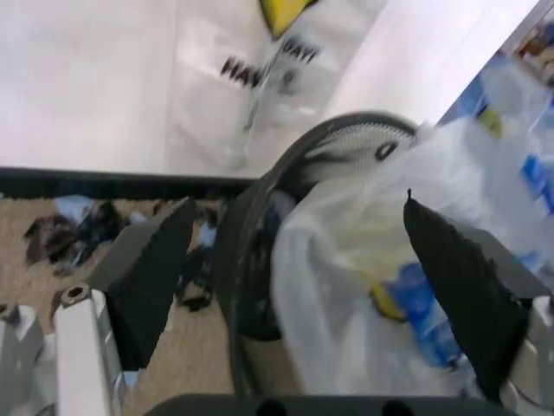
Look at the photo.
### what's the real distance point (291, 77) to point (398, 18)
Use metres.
~0.191 metres

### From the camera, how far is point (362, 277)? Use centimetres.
~21.1 centimetres

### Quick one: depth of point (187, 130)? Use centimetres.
~35.1 centimetres

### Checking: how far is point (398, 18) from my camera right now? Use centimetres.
~44.7 centimetres

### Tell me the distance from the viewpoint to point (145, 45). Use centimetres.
~35.3 centimetres

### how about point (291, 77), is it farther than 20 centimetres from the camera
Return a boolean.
True

